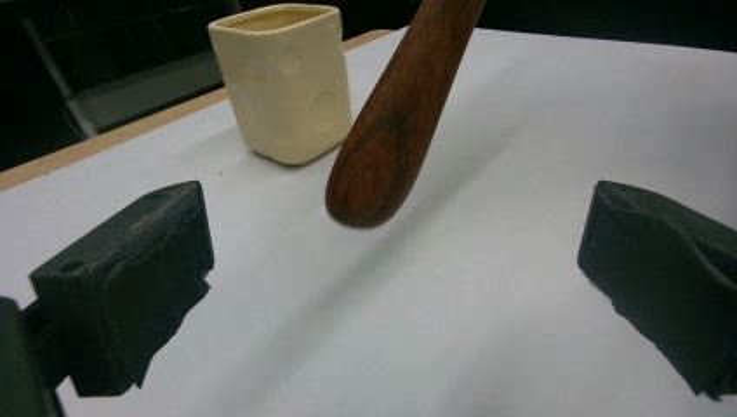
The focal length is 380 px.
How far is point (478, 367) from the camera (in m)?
0.174
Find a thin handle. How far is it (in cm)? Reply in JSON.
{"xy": [385, 148], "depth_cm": 11.0}
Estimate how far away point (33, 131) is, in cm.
131.0
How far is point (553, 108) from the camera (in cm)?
38.0
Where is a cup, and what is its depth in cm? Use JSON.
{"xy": [277, 46], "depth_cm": 25.5}
